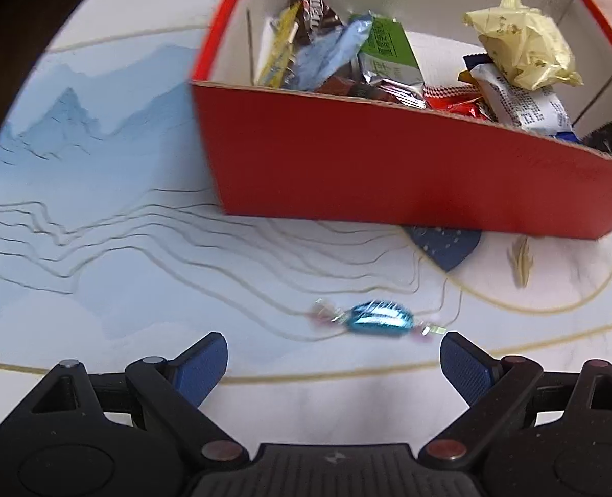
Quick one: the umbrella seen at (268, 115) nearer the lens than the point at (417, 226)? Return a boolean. I can't find the umbrella in this picture.
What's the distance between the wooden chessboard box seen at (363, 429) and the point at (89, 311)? I can't spot any wooden chessboard box.
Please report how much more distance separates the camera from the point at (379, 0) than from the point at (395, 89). Approximately 4.7cm.
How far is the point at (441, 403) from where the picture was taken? Approximately 19.4cm.
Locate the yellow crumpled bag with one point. (525, 41)
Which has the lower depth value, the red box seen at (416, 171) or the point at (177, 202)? The red box seen at (416, 171).
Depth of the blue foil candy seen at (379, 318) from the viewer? Approximately 19.9cm.
